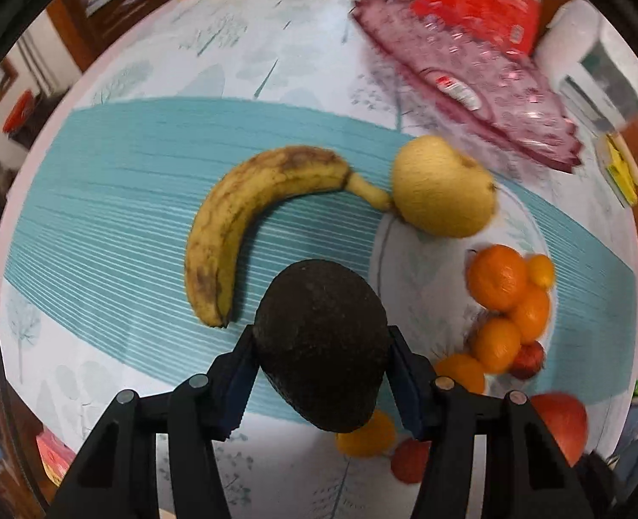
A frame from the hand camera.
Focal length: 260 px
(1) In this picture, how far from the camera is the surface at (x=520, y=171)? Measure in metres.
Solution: 0.201 metres
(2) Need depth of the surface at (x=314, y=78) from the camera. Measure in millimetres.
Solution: 200 millimetres
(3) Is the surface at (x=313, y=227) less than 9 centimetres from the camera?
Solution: No
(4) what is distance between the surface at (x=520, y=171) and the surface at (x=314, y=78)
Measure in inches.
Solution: 8.9 inches
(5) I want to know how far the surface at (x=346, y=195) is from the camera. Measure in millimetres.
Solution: 172 millimetres
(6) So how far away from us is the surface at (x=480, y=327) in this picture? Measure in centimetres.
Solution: 15.8 centimetres
